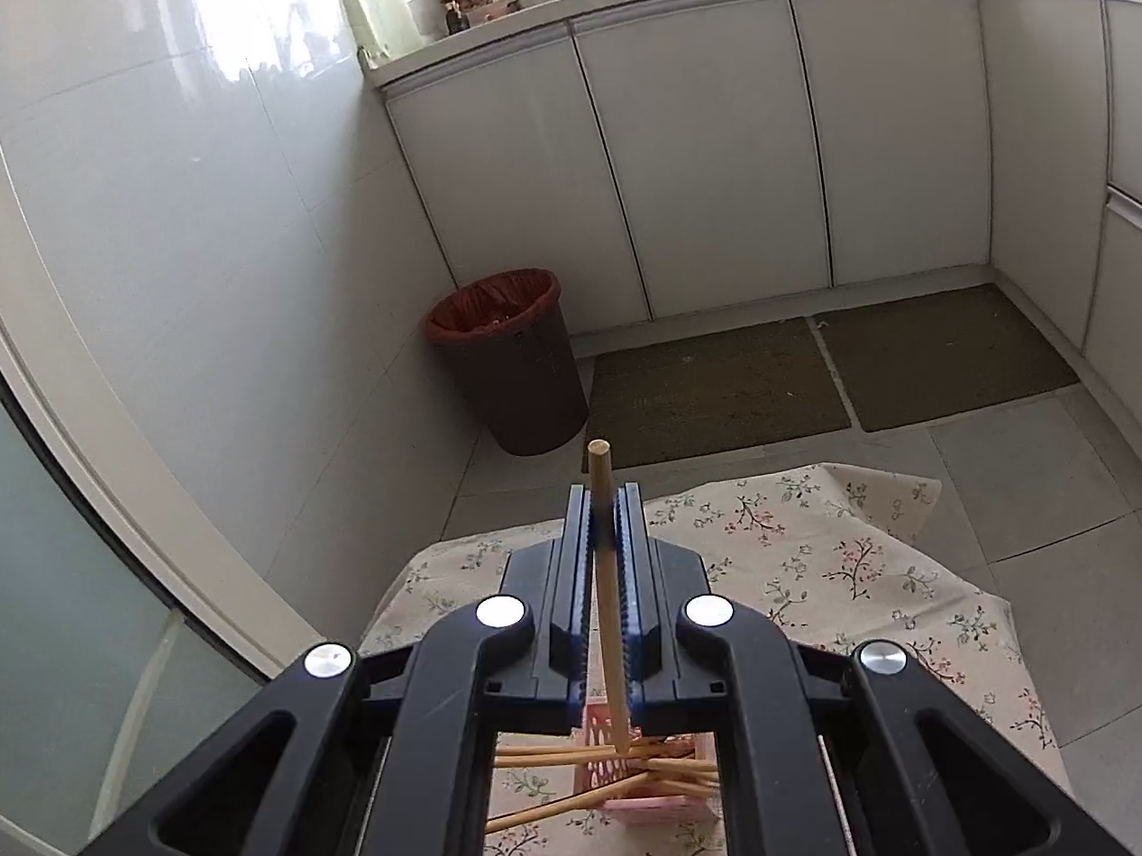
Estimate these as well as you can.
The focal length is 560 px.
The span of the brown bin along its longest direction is 36.9 cm.
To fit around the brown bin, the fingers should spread 22.5 cm.
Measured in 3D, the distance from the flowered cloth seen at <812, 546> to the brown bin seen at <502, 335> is 62.5 cm.
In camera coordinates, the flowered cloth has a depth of 45.0 cm.
